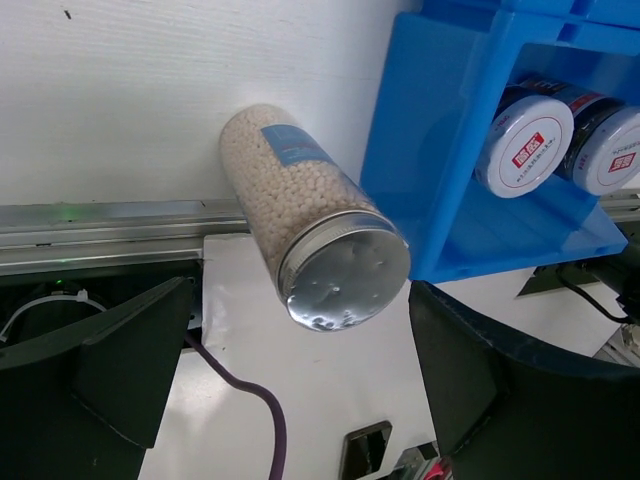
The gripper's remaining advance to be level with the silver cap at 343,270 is 1.0cm.
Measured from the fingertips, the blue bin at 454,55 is 14.7cm away.
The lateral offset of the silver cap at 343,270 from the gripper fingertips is 1.8cm to the right.
